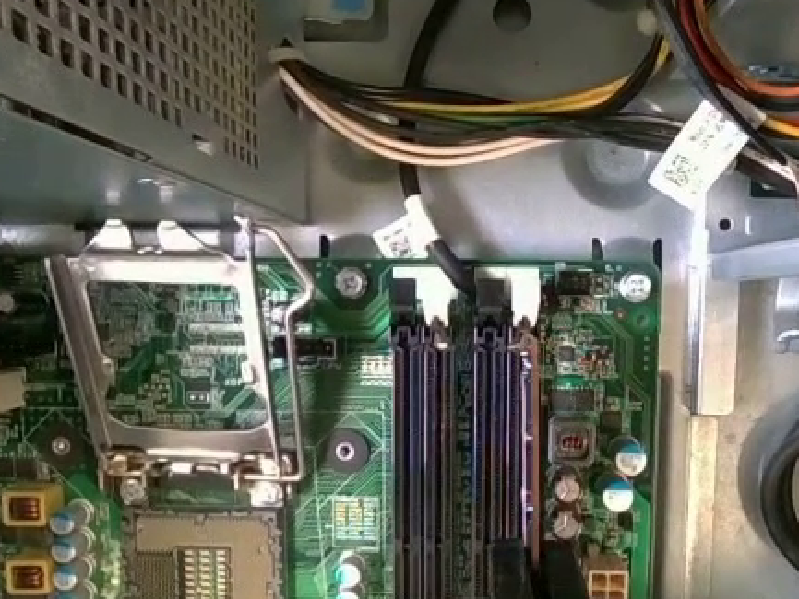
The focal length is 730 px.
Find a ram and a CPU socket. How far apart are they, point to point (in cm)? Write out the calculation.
Ram: pixel (532, 437), depth ~ 17.9 cm
CPU socket: pixel (194, 587), depth ~ 19.2 cm
Difference across the image ~ 9.7 cm
Depth difference = 19.2 - 17.9 = 1.3 cm
Total distance = sqrt(difference across the image**2 + depth difference**2) = sqrt(9.7**2 + 1.3**2) = 9.8 cm
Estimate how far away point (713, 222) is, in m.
0.19
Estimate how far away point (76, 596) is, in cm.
18.8
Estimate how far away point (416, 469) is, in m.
0.18
